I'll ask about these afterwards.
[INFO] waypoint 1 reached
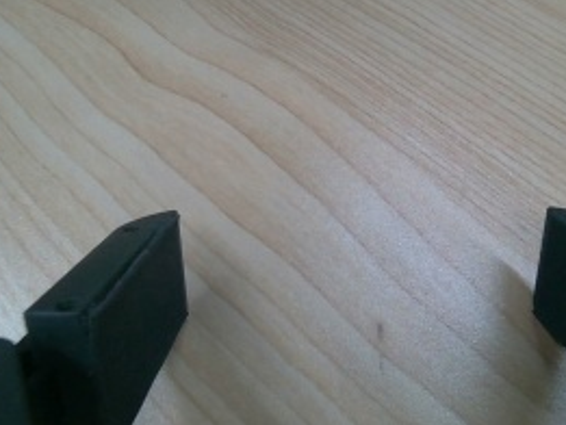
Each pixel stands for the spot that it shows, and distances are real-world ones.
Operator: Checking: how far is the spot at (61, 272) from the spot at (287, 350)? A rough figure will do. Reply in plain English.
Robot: Roughly 54 mm in a straight line.
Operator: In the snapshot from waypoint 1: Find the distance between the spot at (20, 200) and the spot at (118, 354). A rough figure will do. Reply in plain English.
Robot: About 72 mm, straight-line.
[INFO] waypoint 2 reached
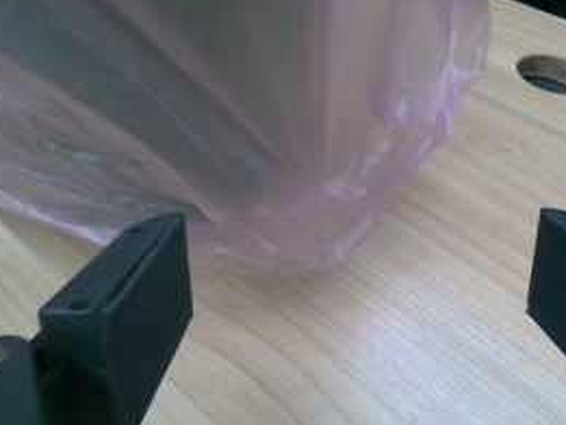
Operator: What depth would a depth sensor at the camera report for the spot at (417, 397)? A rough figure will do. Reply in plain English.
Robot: Maybe 165 mm.
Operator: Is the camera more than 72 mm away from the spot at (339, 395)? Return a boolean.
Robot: True
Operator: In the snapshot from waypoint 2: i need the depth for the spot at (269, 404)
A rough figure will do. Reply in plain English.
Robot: Roughly 166 mm.
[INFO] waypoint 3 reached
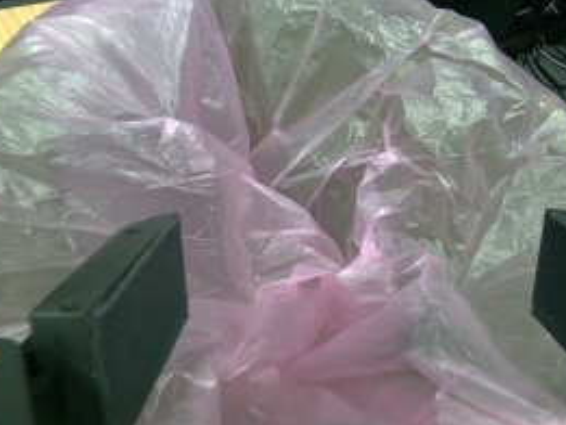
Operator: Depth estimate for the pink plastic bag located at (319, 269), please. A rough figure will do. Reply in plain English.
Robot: Approximately 166 mm.
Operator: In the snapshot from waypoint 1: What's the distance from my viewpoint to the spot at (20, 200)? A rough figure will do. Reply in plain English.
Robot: Roughly 120 mm.
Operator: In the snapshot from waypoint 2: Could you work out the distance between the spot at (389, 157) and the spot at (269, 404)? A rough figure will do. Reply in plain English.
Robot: They're about 95 mm apart.
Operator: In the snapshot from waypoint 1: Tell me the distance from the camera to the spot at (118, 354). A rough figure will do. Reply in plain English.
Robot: Somewhere near 66 mm.
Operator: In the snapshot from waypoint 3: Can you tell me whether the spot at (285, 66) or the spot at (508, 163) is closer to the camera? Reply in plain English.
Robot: That's the spot at (508, 163).
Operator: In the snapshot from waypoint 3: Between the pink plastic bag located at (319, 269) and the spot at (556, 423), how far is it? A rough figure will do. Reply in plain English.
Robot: ~84 mm
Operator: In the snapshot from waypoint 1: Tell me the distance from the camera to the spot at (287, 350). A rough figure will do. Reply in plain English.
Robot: 99 mm, roughly.
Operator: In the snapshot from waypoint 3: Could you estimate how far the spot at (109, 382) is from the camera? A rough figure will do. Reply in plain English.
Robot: I'd say 66 mm.
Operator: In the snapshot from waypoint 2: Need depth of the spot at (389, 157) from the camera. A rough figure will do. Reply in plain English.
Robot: That's 160 mm.
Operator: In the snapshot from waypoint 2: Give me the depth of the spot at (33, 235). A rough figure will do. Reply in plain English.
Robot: Somewhere near 216 mm.
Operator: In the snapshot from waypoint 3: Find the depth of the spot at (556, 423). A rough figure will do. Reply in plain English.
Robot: It's about 108 mm away.
